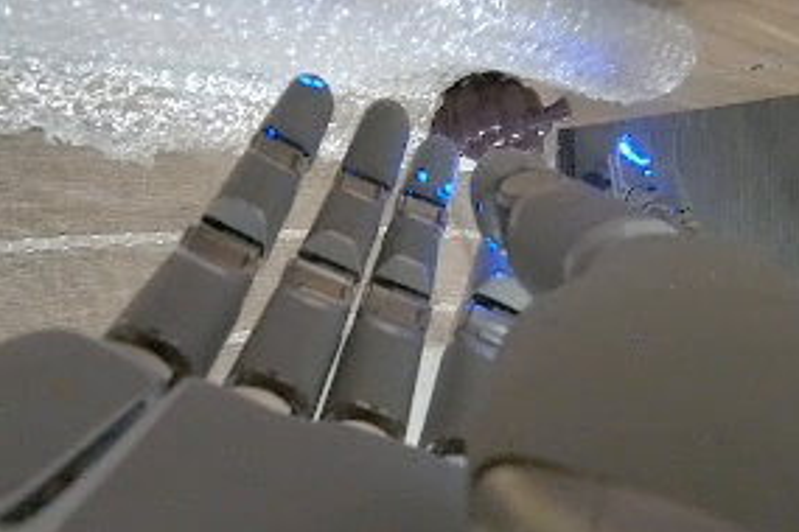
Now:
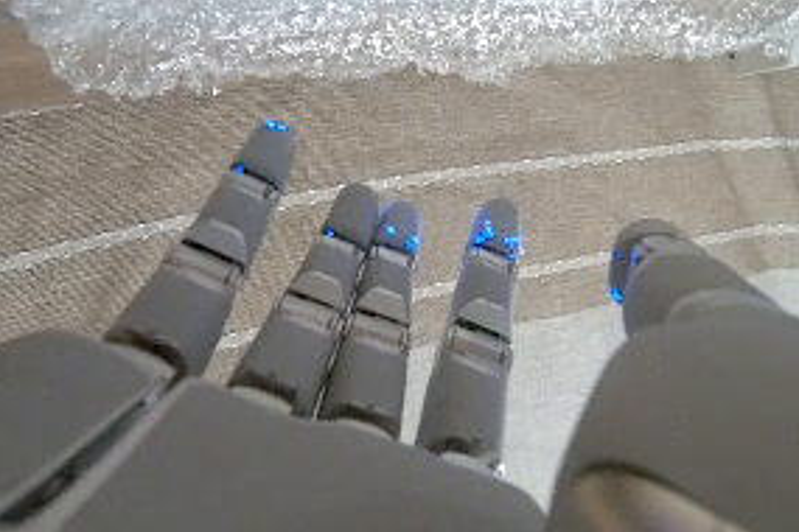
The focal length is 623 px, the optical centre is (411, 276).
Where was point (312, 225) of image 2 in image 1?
out of view
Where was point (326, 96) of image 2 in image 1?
out of view
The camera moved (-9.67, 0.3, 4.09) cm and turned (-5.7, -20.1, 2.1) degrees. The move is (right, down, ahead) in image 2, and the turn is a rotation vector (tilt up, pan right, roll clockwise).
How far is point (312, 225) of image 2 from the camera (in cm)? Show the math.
Same point in image 1: out of view, so can't triangulate
Depth ≈ 59.4 cm
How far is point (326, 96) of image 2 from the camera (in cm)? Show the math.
Same point in image 1: out of view, so can't triangulate
Depth ≈ 58.3 cm
